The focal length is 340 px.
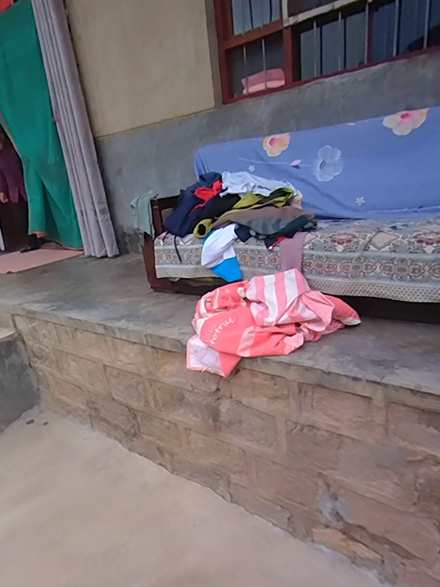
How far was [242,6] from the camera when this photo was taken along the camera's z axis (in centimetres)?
207.6

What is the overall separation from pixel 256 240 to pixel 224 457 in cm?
94.4

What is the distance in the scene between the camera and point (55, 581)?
52.86 inches

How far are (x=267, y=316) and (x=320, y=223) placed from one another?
689 mm

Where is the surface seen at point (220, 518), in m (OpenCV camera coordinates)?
(0.003, 0.956, 1.445)

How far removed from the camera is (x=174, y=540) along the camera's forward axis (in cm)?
141.7

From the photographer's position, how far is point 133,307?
1.757 meters

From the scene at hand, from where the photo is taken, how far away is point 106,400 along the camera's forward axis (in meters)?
1.883

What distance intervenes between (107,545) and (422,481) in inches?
50.17

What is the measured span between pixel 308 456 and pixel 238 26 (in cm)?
244.2

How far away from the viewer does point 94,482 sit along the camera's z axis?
173.5cm

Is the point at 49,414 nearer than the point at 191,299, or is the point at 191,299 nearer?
the point at 191,299

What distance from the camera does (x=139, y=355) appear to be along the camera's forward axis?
1543mm

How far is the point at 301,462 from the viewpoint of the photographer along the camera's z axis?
1.224m

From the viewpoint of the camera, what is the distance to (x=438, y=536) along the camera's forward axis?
101.9cm

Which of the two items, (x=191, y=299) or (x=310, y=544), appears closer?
(x=310, y=544)

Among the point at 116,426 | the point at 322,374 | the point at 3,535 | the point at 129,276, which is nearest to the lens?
the point at 322,374

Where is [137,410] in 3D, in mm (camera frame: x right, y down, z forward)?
(-417, 594, 1725)

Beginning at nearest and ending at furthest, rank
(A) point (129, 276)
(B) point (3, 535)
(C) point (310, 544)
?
(C) point (310, 544) → (B) point (3, 535) → (A) point (129, 276)

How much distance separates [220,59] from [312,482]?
95.63 inches

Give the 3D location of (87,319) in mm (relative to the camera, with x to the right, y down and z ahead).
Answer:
(-653, 128, 1681)

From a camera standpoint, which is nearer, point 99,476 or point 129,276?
point 99,476

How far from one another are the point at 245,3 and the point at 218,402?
2.304 metres
